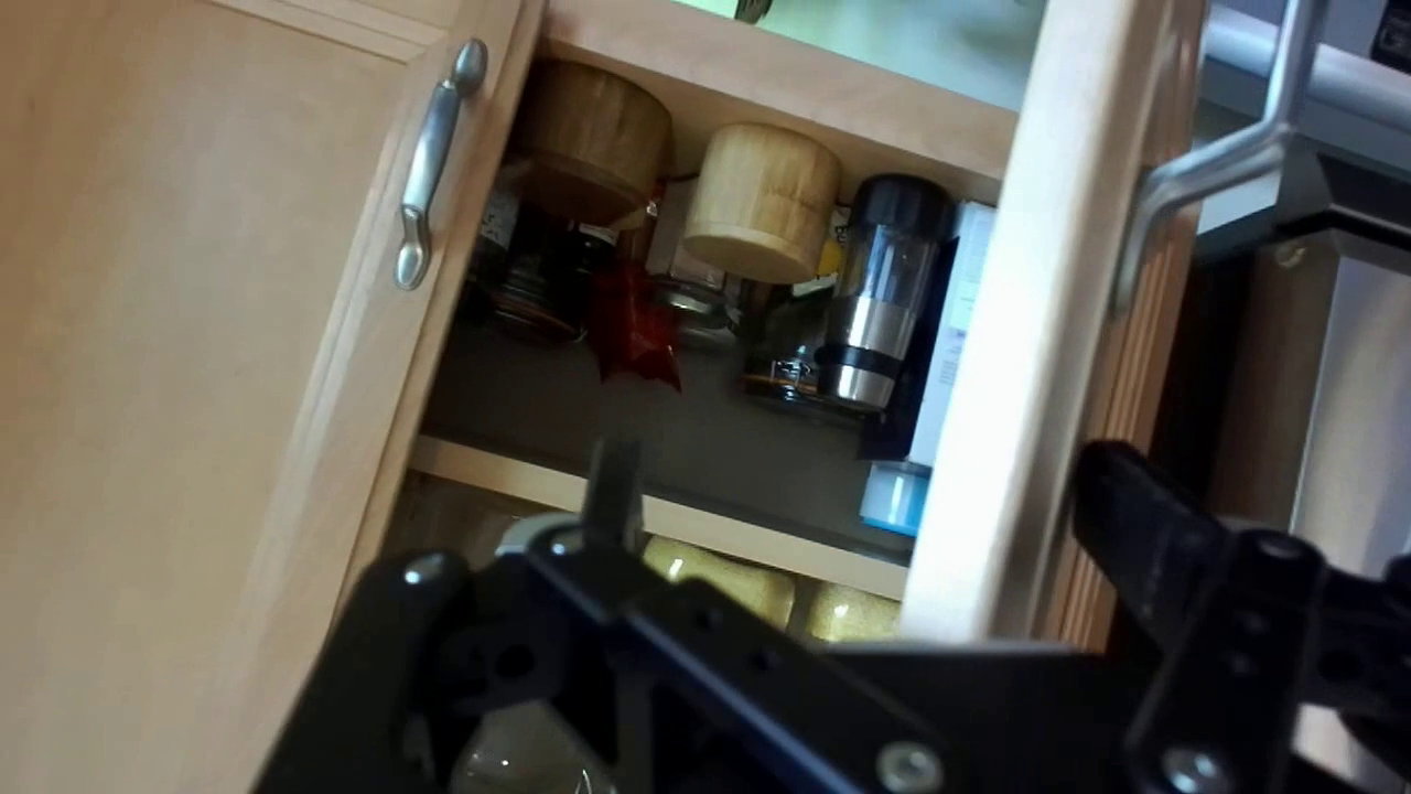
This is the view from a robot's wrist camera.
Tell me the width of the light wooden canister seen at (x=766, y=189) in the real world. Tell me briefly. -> 8.2 cm, roughly.
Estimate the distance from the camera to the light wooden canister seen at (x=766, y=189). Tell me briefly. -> It's about 47.3 cm away.
